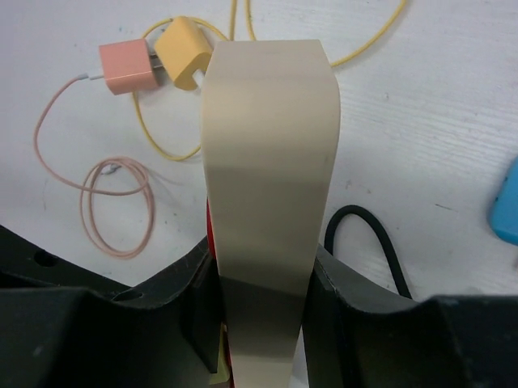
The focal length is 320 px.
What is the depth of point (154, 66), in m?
0.297
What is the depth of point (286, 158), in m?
0.077
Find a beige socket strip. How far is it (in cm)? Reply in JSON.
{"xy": [270, 94], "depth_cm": 7.3}
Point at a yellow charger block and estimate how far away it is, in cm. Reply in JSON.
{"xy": [184, 50], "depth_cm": 25.9}
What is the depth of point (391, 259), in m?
0.218
